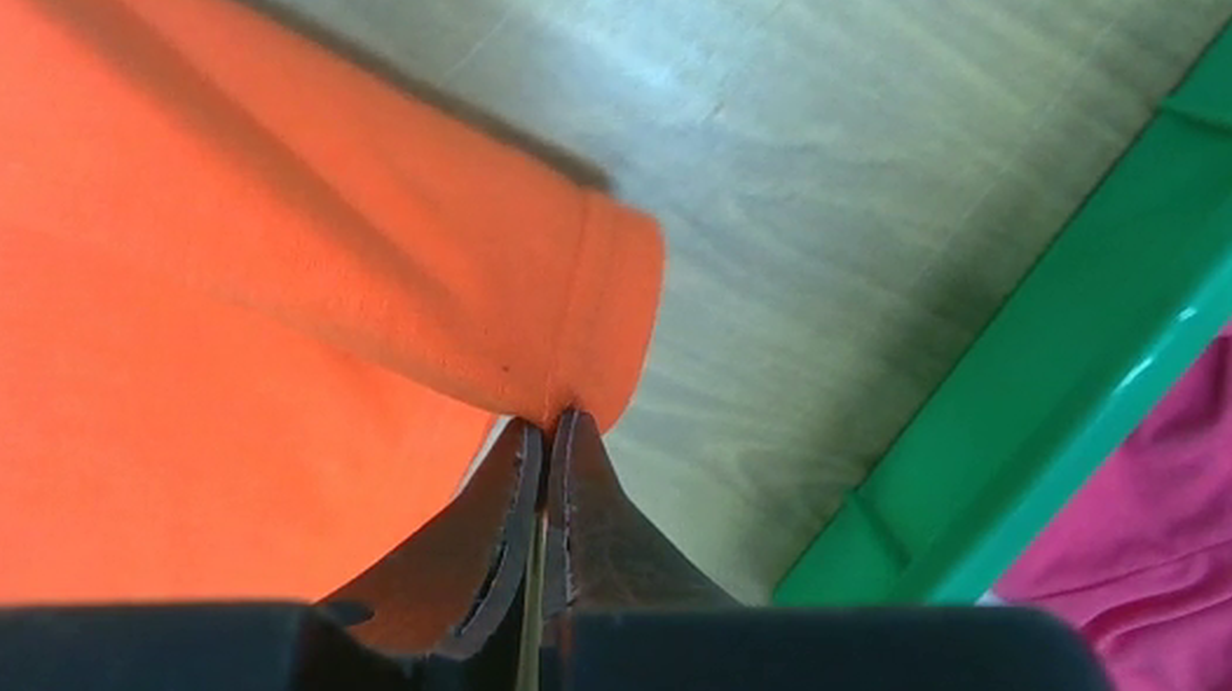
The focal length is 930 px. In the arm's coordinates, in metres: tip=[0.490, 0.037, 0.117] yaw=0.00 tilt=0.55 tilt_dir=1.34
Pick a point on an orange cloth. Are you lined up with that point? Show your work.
Orange cloth: at (193, 305)
Going straight down, the gripper lands at: (532, 341)
Error right in the picture: about -0.074 m
Error up in the picture: about 0.002 m
Picture right, in the arm's axes = (cos(yaw), sin(yaw)) = (cos(0.00), sin(0.00)) = (1.000, 0.000)
Picture up, in the arm's axes = (-sin(yaw), cos(yaw)) = (0.000, 1.000)
Move = error right * picture right + error up * picture up = -0.074 * (1.000, 0.000) + 0.002 * (0.000, 1.000) = (-0.074, 0.002) m
Goal = tip + move = (0.490, 0.037) + (-0.074, 0.002) = (0.416, 0.039) m
Length of the move = sqrt((-0.074)^2 + 0.002^2) = 0.074 m
Lined up (within 0.02 m)? 0.074 >= 0.02, so no
